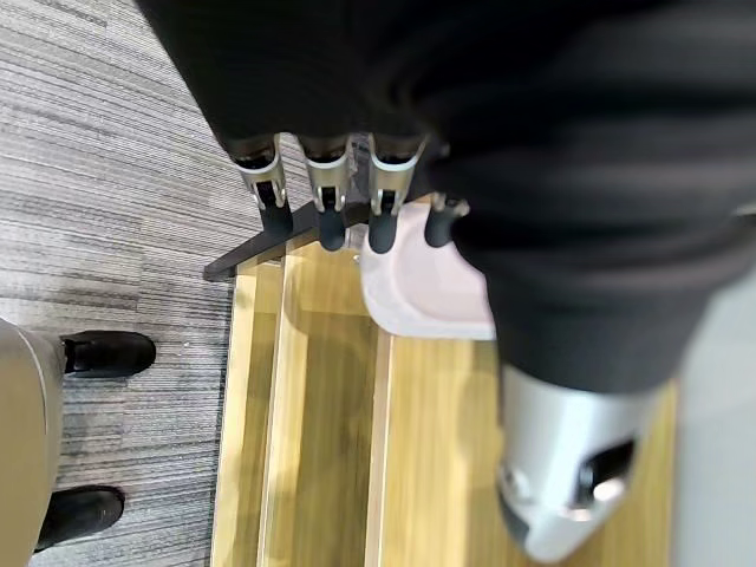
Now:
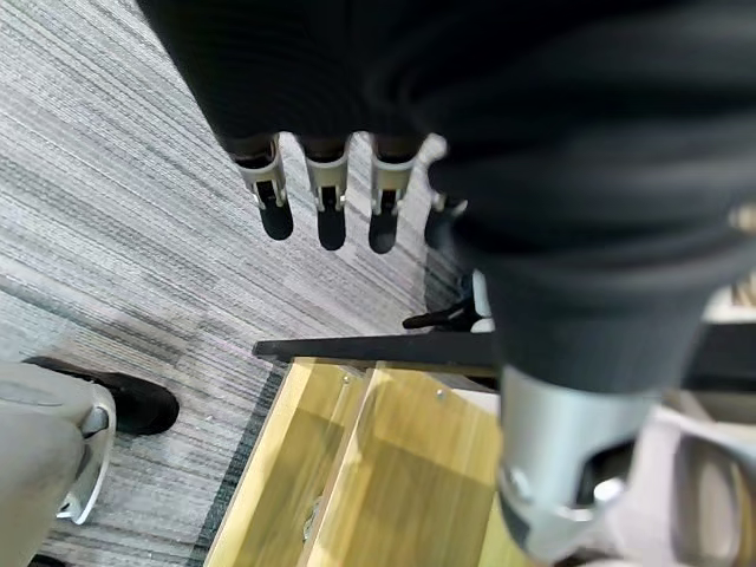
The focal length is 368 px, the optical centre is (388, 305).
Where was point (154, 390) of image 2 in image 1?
[124, 336]
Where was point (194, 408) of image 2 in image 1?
[169, 340]
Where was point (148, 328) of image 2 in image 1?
[95, 285]
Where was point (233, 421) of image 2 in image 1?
[209, 340]
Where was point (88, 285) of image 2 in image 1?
[21, 263]
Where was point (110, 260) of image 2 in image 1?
[30, 233]
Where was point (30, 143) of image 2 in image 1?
out of view
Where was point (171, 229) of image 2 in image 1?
[75, 185]
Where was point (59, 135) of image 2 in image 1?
out of view
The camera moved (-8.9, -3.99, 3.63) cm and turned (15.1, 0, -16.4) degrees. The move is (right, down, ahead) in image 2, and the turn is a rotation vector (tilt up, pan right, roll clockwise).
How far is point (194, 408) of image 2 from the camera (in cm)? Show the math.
In image 1: (169, 340)
Lens distortion: small
Without the rotation = (169, 340) rotated by (-15.1, 0, 16.4) degrees = (146, 373)
Disparity in x = 146 - 194 = -48 px
Pixels from centre = 146 - 388 = -242 px
Depth = (focal length * move right - pixels from centre * move ahead) / disparity = (368 * (-8.9) - (-242) * 3.63) / (-48) = (-3275.2 - (-878.46)) / (-48) = -2396.74 / (-48) = 49.9 cm
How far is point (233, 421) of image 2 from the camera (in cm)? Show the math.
In image 1: (209, 340)
Lens distortion: small
Without the rotation = (209, 340) rotated by (-15.1, 0, 16.4) degrees = (185, 385)
Disparity in x = 185 - 233 = -48 px
Pixels from centre = 185 - 388 = -203 px
Depth = (focal length * move right - pixels from centre * move ahead) / disparity = (368 * (-8.9) - (-203) * 3.63) / (-48) = (-3275.2 - (-736.89)) / (-48) = -2538.31 / (-48) = 52.9 cm
